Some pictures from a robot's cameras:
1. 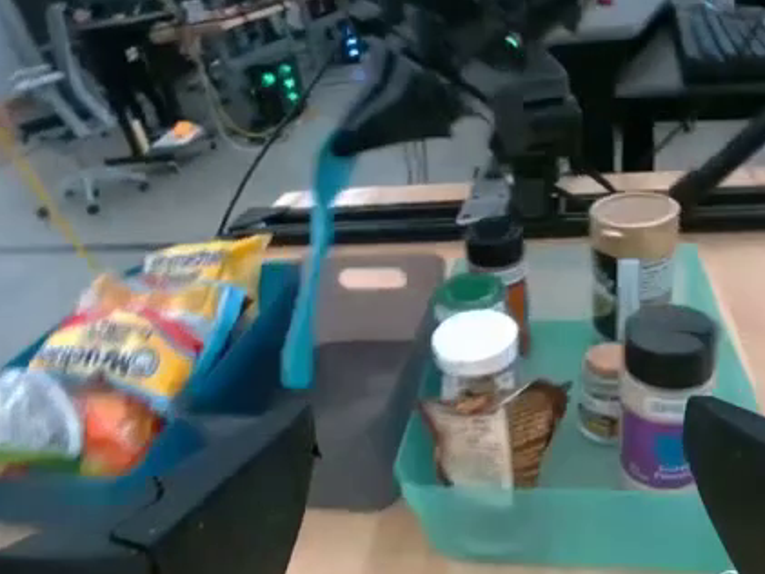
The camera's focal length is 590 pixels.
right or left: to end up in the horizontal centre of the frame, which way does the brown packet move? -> left
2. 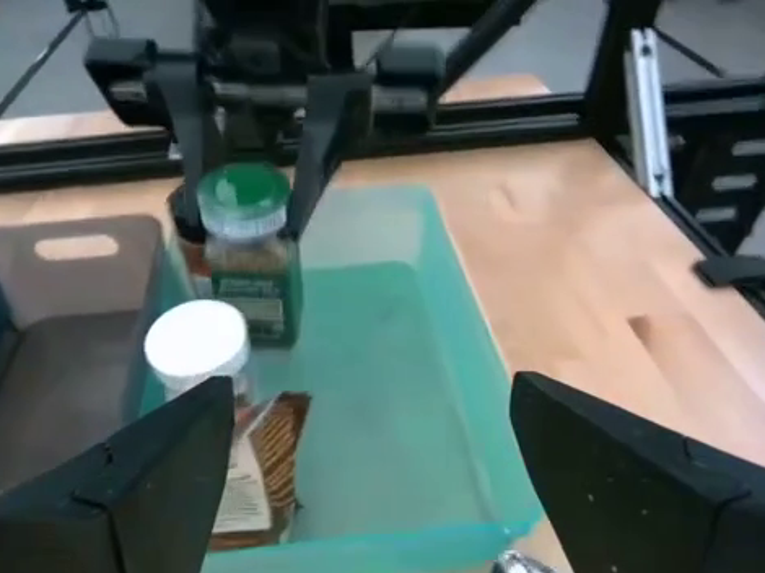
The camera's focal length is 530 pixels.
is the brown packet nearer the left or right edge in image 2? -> left
